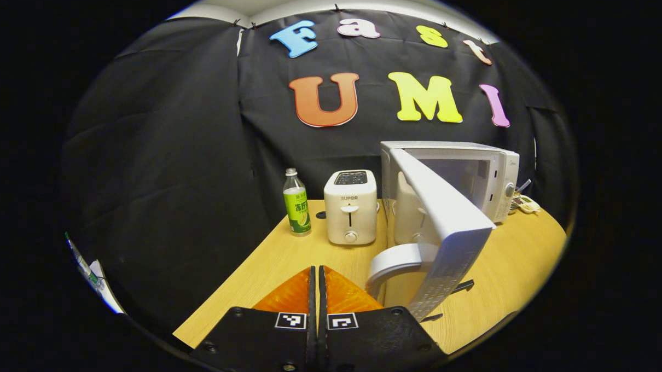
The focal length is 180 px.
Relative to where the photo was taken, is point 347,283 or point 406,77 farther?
point 406,77

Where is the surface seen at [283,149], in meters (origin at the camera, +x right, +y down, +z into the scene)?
(-0.203, -0.181, 0.712)

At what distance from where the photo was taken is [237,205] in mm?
661

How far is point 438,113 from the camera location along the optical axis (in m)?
0.63

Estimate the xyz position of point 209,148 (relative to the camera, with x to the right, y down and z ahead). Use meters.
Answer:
(-0.457, -0.167, 0.535)

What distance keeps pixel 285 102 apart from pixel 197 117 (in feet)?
1.24

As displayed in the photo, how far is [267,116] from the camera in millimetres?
673

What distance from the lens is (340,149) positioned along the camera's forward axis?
2.335 ft

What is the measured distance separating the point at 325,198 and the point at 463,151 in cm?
35.4

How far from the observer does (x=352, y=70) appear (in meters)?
0.62

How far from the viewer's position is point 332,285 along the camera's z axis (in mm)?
105

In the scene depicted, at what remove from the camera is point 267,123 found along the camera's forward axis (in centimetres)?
67.8

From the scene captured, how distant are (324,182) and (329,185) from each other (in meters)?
0.35

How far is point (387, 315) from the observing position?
6.0 centimetres

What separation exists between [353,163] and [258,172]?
0.42 m

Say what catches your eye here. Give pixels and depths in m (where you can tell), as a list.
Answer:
- toaster (350,214): 0.367 m
- microwave door (442,222)

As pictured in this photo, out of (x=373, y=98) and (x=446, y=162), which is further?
(x=373, y=98)

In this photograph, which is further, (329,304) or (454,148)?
(454,148)
